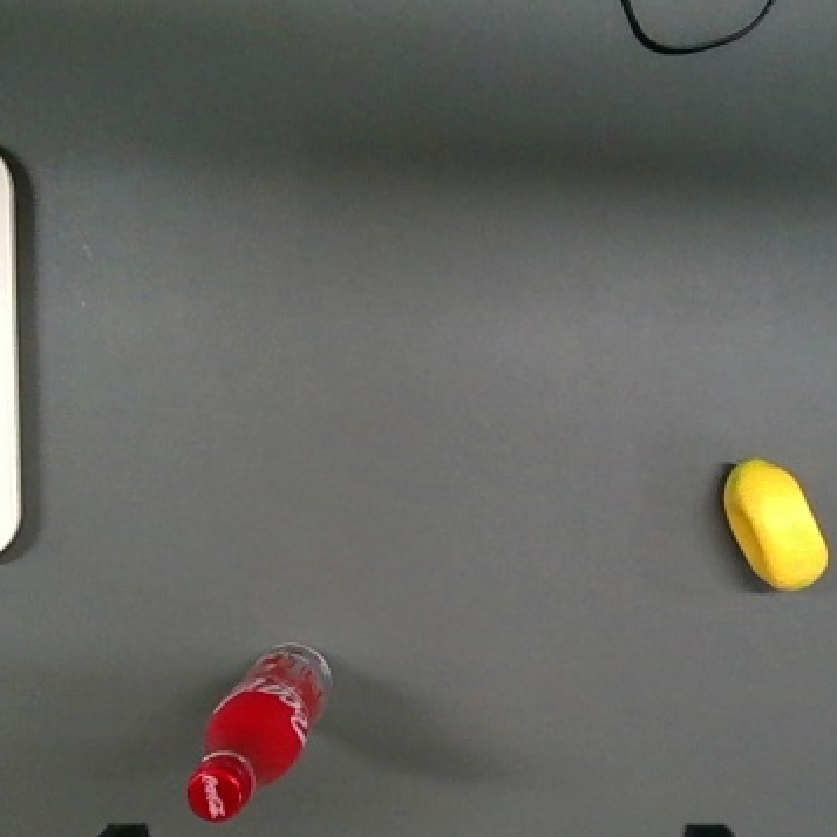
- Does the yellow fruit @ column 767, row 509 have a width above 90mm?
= no
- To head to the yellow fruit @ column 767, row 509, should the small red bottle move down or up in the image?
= up
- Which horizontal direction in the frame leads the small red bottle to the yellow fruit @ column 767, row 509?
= right
